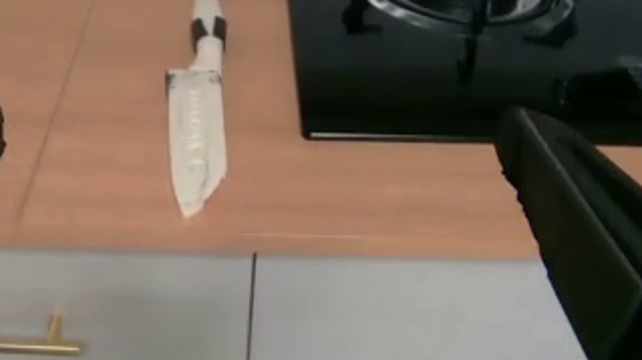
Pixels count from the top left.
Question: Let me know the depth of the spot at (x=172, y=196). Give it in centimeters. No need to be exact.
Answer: 44

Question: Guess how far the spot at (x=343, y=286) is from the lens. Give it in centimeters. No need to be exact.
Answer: 48

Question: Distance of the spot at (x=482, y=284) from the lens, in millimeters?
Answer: 485

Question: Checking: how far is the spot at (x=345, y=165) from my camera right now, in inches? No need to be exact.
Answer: 19

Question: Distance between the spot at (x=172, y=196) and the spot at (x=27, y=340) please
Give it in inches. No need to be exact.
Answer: 8

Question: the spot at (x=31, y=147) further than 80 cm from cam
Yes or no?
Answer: No.

